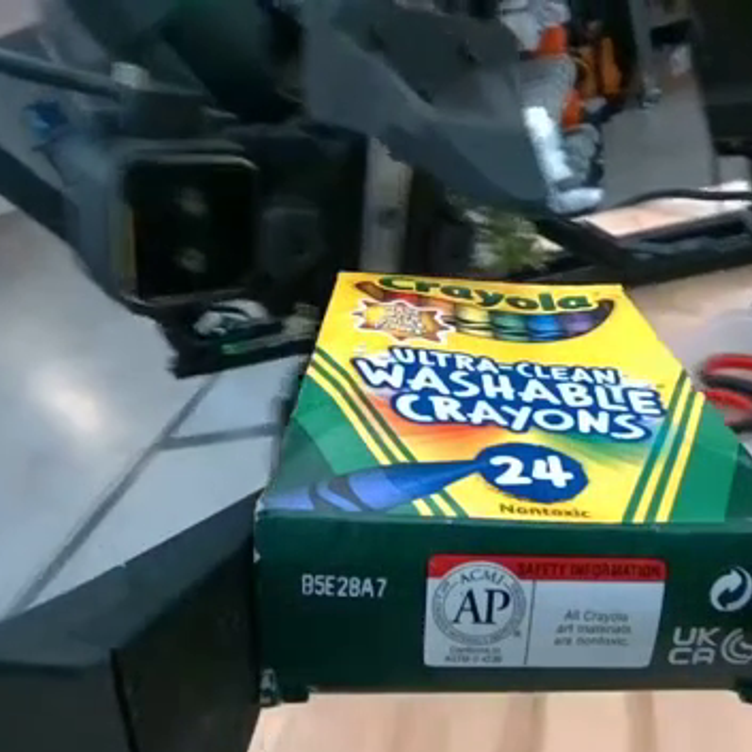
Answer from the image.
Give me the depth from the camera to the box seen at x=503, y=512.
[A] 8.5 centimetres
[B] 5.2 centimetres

A

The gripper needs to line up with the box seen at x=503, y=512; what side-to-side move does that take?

left by 0.4 centimetres

